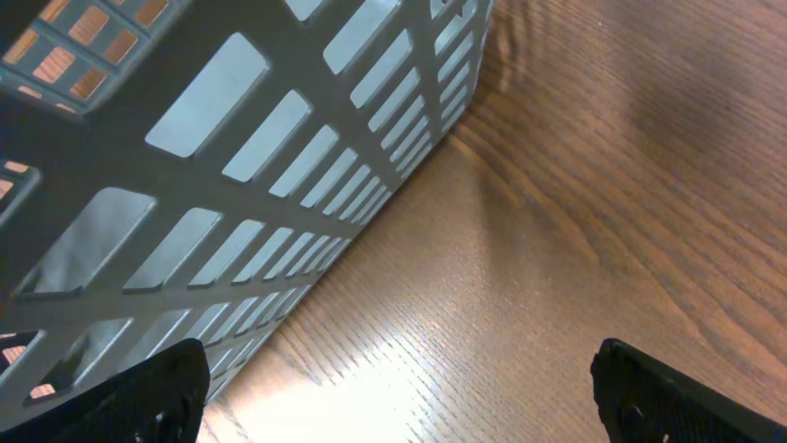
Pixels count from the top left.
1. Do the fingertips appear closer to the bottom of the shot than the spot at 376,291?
yes
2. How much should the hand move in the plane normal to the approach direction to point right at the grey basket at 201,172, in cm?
4.2cm to the left, then 4.4cm up
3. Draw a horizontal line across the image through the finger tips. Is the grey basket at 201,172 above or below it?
above
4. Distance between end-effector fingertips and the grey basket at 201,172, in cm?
6.1cm
